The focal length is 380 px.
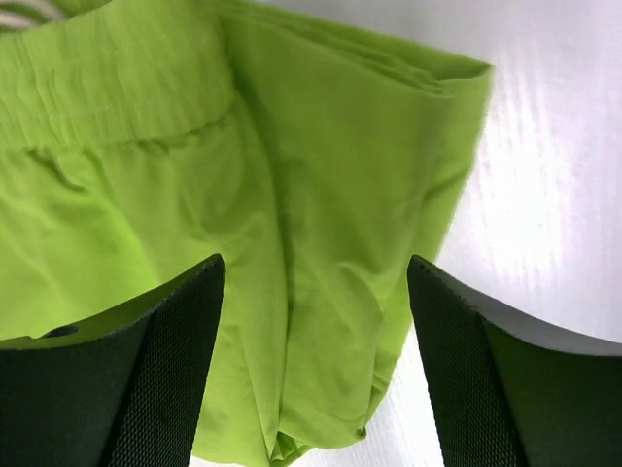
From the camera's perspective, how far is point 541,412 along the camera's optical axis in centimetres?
6.8

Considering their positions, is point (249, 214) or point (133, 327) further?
point (249, 214)

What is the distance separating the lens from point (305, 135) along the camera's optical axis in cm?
18.5

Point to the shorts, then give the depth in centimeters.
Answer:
(321, 244), 19.7 centimeters

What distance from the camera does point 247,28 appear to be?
6.62 inches

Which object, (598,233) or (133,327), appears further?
(598,233)

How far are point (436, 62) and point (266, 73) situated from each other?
0.077 metres

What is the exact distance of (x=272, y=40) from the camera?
171 millimetres

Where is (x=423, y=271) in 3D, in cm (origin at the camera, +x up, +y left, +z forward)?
(-1.5, -3.8, 13.6)

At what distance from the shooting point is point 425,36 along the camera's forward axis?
170 mm

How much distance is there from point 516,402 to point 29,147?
0.745ft

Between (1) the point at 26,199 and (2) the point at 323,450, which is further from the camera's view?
(2) the point at 323,450

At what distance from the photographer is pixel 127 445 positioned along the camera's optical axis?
8.2cm

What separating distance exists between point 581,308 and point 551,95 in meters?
0.111

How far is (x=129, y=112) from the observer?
0.169 meters

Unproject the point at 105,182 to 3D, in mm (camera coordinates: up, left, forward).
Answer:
(24, 106, 193)

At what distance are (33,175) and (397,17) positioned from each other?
0.191 metres

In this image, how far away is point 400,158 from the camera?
0.581ft
